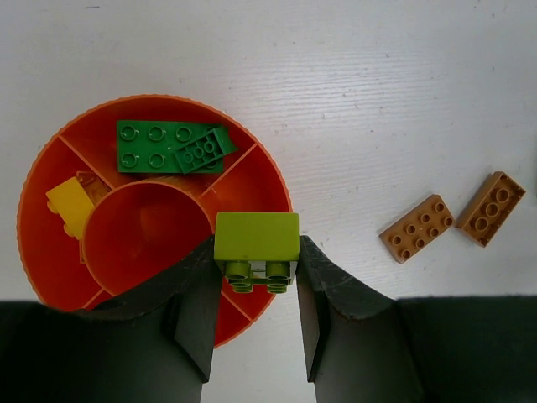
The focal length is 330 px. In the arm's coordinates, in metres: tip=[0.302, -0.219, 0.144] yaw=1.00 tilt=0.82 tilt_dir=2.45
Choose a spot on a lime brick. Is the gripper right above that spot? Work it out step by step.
Lime brick: pixel (256, 237)
Where the gripper would land: (257, 241)
Gap right in the image ≈ -0.002 m
Gap up in the image ≈ 0.006 m
Image right, in the arm's axes = (cos(yaw), sin(yaw)) = (cos(1.00), sin(1.00)) = (0.540, 0.841)
Image up, in the arm's axes = (-sin(yaw), cos(yaw)) = (-0.841, 0.540)
Move = gap right * image right + gap up * image up = -0.002 * (0.540, 0.841) + 0.006 * (-0.841, 0.540) = (-0.006, 0.002) m
Target = tip + move = (0.302, -0.219) + (-0.006, 0.002) = (0.296, -0.217) m
Distance to move = sqrt((-0.006)^2 + 0.002^2) = 0.006 m
Lined up (within 0.02 m)? 0.006 < 0.02, so yes
